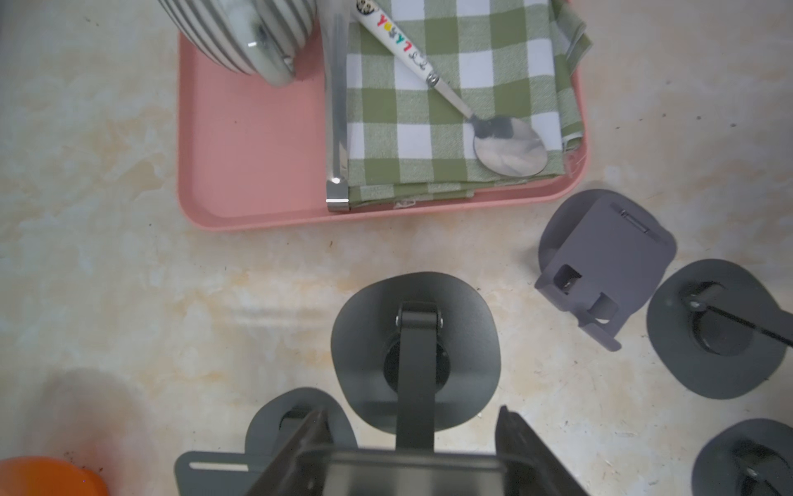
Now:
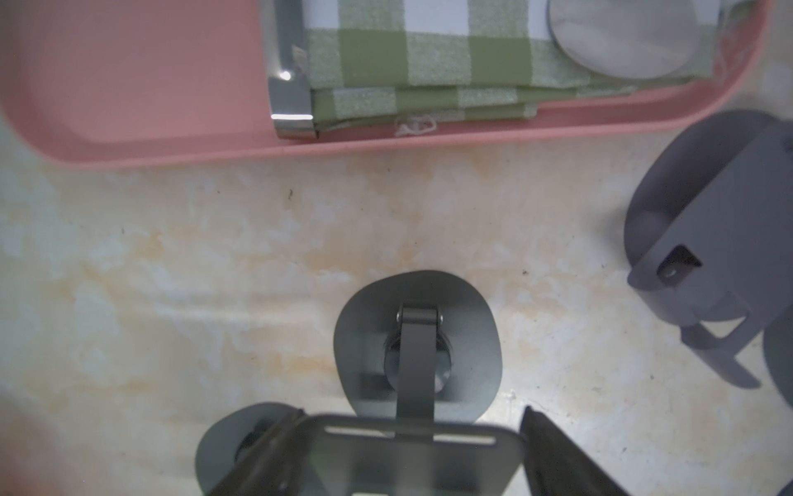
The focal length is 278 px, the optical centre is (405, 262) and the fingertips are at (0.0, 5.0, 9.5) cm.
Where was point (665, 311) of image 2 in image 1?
[562, 307]
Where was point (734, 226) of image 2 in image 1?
[594, 252]
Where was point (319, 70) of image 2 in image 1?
[353, 177]
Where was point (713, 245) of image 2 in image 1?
[586, 264]
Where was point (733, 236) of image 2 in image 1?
[595, 258]
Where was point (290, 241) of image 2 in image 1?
[328, 272]
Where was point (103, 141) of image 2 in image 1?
[226, 216]
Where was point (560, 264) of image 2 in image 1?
[501, 283]
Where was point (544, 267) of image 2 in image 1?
[490, 285]
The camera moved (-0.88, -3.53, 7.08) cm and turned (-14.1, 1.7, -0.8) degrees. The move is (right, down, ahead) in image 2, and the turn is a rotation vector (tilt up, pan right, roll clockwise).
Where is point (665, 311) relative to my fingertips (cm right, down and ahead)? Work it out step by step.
Match in image 1: (562, 307)
Lens distortion: small
Corrected for the turn = (562, 307) rotated by (14.1, -1.7, 0.8) degrees = (550, 240)
Disparity in x = 550 - 665 = -115 px
Pixels from centre = 550 - 405 = 145 px
Depth = (focal length * move right - pixels from centre * move ahead) / disparity = (278 * (-0.88) - 145 * 7.08) / (-115) = (-244.64 - 1026.6) / (-115) = -1271.24 / (-115) = 11.1 cm
Right of the camera ≈ 10.4 cm
Down from the camera ≈ 1.8 cm
Offset = (right, down, depth) - fingertips = (10.4, 1.8, 11.1) - (0.0, 5.0, 9.5) = (10.4, -3.2, 1.6) cm
Would closing now pinch that exact spot? no
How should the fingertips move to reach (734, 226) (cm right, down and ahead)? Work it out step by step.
Match in image 1: (594, 252)
Lens distortion: small
Corrected for the turn = (594, 252) rotated by (14.1, -1.7, 0.8) degrees = (590, 185)
Disparity in x = 590 - 734 = -144 px
Pixels from centre = 590 - 405 = 185 px
Depth = (focal length * move right - pixels from centre * move ahead) / disparity = (278 * (-0.88) - 185 * 7.08) / (-144) = (-244.64 - 1309.8) / (-144) = -1554.44 / (-144) = 10.8 cm
Right of the camera = (x - centre x) * depth / focal length = (734 - 405) * 10.8 / 278 = 12.8 cm
Down from the camera = (y - centre y) * depth / focal length = (226 - 262) * 10.8 / 278 = -1.4 cm
Offset = (right, down, depth) - fingertips = (12.8, -1.4, 10.8) - (0.0, 5.0, 9.5) = (12.8, -6.4, 1.3) cm
Would closing now pinch that exact spot? no
